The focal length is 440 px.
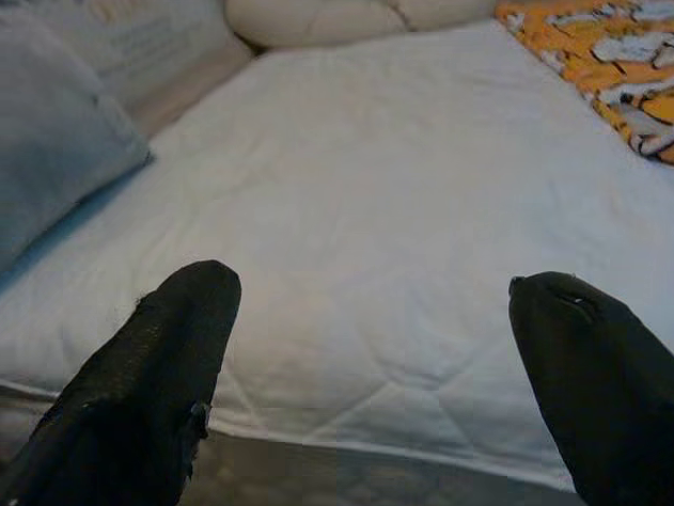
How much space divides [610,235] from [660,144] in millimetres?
171

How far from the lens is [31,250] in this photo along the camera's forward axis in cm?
54.2

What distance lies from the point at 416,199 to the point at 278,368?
0.823 feet

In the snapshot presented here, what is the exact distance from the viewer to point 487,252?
1.346ft

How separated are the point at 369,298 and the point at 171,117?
69.7 centimetres

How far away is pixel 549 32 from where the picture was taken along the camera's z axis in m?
0.94

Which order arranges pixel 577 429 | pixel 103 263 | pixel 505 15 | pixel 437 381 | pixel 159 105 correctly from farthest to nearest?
pixel 505 15
pixel 159 105
pixel 103 263
pixel 437 381
pixel 577 429

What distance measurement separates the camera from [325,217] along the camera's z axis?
504mm

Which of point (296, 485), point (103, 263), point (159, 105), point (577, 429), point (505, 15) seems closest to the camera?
point (577, 429)

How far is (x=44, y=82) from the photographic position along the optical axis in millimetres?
544

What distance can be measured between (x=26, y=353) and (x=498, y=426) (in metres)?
0.44

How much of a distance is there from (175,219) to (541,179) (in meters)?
0.44

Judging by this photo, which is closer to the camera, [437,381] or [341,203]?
[437,381]

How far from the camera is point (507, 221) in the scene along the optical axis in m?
0.44

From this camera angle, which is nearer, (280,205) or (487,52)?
(280,205)

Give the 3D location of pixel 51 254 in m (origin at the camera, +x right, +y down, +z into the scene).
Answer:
(-0.341, 0.002, 0.525)

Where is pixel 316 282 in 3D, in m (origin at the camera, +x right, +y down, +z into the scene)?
(-0.019, 0.028, 0.416)

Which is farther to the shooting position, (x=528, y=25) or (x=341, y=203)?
(x=528, y=25)

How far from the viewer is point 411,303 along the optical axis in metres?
0.38

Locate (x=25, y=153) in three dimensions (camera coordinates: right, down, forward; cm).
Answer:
(-35.4, -11.3, 49.9)

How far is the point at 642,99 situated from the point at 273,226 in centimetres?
51.8

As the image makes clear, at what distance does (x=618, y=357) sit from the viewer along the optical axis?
0.07m

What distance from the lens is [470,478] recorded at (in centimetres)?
35.3
